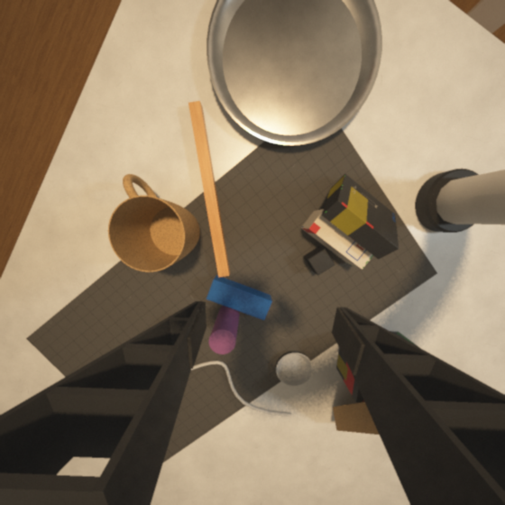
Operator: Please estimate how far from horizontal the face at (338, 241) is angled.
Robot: 0 deg
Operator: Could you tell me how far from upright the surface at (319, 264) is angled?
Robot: 89 deg
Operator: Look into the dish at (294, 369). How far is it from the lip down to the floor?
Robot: 9 millimetres
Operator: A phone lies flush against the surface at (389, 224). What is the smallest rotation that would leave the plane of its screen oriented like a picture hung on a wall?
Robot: 43 deg
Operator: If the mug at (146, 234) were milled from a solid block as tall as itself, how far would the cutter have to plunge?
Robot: 82 millimetres
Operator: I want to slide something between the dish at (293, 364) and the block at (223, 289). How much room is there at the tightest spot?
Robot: 78 millimetres
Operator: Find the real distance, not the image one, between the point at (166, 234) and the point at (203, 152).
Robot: 130 millimetres
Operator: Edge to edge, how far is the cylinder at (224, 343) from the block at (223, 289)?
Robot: 5 millimetres
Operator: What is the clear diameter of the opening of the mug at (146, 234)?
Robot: 82 millimetres
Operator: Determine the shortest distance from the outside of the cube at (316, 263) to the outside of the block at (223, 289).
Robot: 77 millimetres
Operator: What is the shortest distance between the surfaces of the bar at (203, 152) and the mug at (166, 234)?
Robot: 17 millimetres
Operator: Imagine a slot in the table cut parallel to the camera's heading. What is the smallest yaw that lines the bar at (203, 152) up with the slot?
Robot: 7 deg
